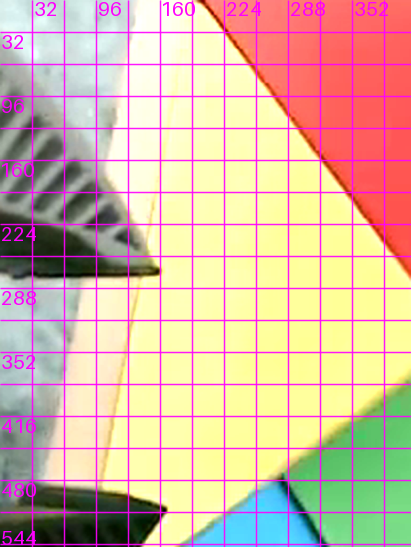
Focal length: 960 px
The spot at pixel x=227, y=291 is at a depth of 147 millimetres.
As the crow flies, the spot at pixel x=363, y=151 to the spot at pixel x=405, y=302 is 24 millimetres.
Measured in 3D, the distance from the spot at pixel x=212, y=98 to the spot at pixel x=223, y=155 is 10 millimetres.
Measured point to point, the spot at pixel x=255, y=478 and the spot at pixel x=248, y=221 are 39 millimetres apart.
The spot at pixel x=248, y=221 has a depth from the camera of 149 millimetres.
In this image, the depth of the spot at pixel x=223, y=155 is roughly 153 millimetres.
